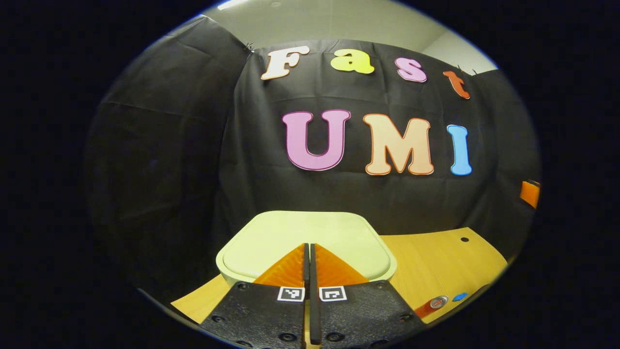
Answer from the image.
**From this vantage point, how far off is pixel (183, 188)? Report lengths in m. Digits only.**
0.464

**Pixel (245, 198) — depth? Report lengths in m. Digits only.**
0.775

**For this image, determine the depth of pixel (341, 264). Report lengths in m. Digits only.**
0.102

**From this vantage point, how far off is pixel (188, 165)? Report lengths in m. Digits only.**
0.482

